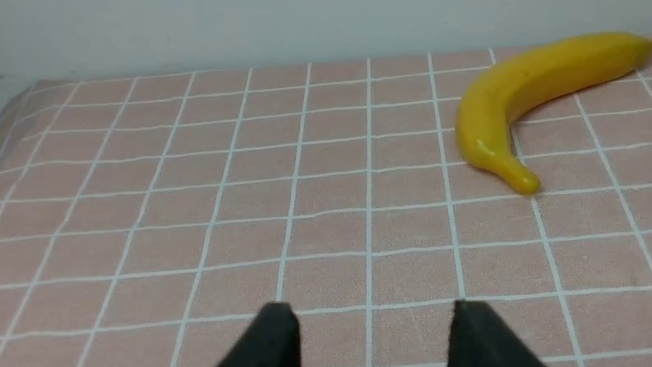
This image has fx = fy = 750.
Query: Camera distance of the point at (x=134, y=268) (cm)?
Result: Around 40.8 cm.
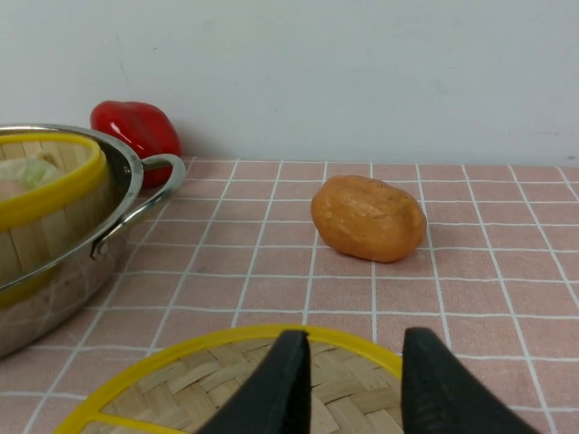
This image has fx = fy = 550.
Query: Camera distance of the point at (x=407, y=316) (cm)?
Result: Around 36.4 cm.
